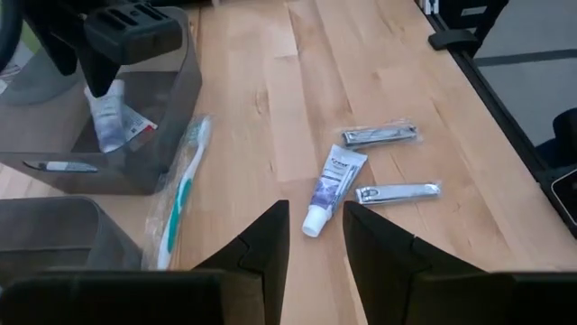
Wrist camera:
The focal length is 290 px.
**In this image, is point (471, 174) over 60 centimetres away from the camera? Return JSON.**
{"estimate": false}

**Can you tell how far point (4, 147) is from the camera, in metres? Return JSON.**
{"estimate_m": 0.243}

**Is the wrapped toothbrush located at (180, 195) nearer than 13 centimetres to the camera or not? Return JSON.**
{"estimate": false}

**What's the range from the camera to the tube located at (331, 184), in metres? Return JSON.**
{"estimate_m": 0.262}

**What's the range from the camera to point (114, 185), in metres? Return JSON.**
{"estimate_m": 0.265}

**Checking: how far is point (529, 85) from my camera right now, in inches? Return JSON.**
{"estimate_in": 52.9}

